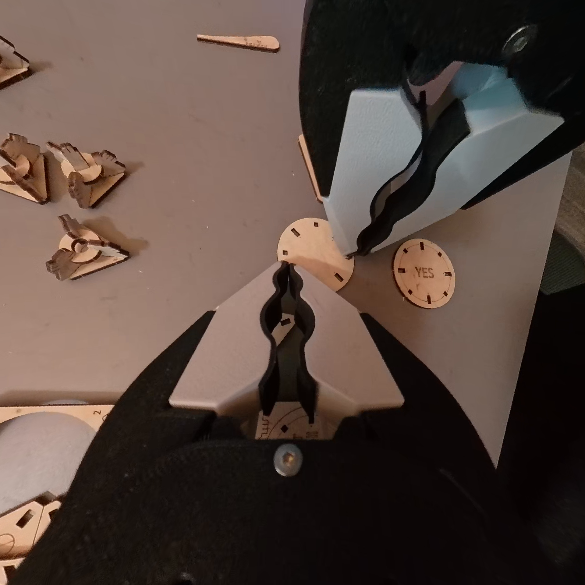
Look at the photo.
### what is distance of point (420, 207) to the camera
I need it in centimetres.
10.5 cm

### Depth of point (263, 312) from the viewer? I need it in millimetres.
96 mm

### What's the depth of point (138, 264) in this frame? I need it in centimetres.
13.5 cm

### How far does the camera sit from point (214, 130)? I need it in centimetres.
16.3 cm

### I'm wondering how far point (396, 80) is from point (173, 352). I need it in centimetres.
9.9 cm

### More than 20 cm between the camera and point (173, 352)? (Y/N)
N

